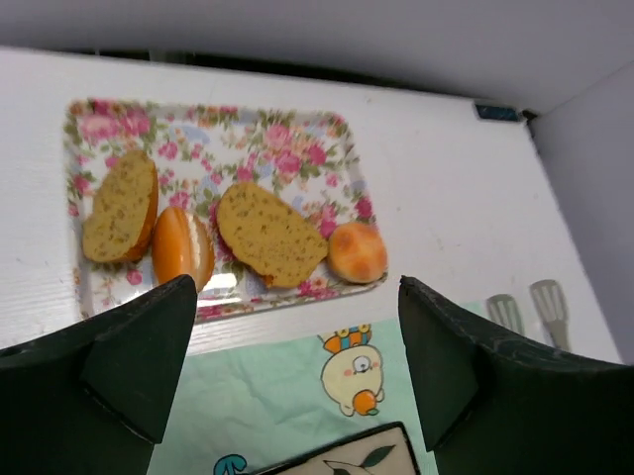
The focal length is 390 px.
If this photo were placed immediately to the right of another photo, would the split orange bun at [180, 246] be closer to the join than to this photo's outer edge? Format: JSON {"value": "yes"}
If a person has spotted the round bun at [357, 250], is looking leftward in the picture the right advice for finding the split orange bun at [180, 246]? Format: JSON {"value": "yes"}
